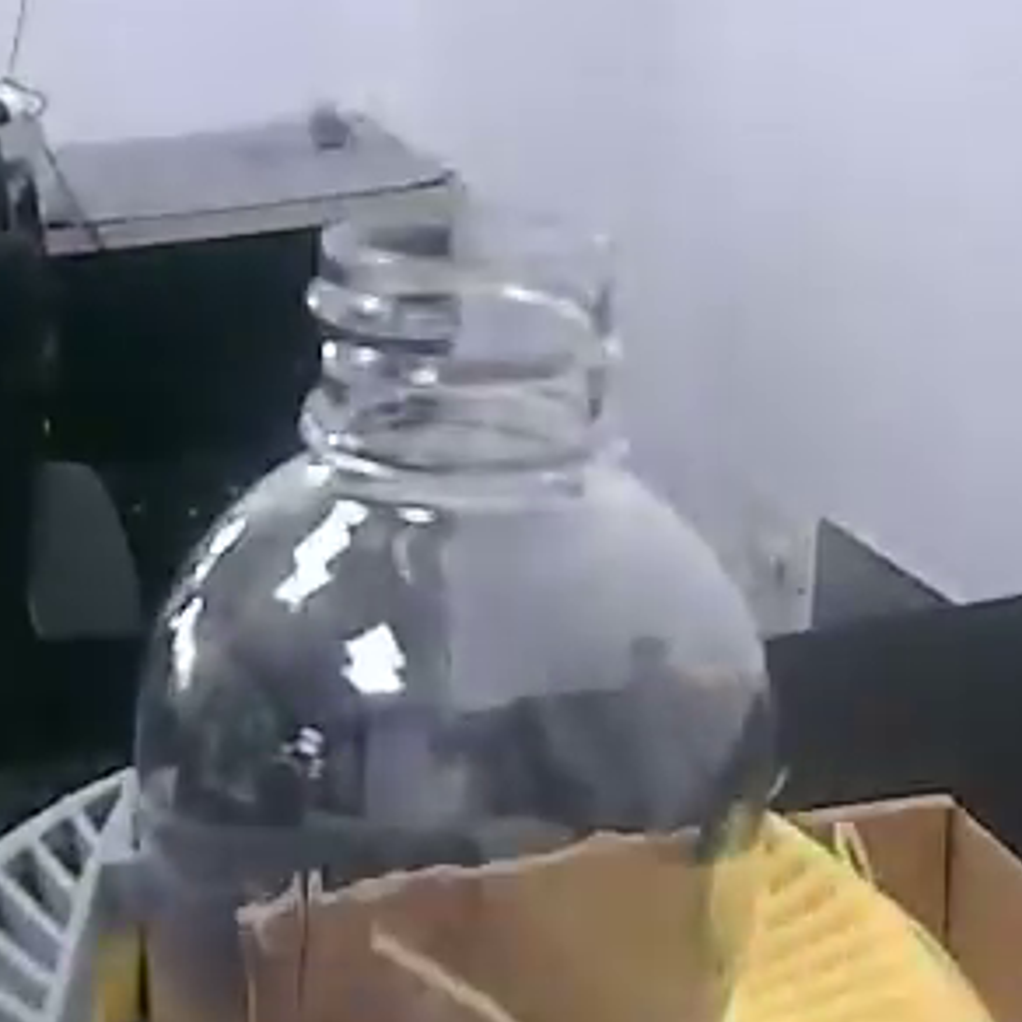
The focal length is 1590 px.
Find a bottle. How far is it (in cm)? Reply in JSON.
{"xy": [449, 649], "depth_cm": 9.7}
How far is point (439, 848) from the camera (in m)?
0.097
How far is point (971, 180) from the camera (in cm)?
120.3
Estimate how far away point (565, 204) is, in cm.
188.1
